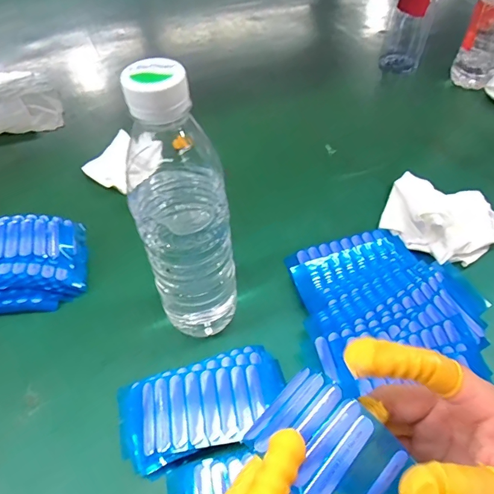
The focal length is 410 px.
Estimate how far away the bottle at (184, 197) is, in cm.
28.9
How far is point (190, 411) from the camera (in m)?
0.297
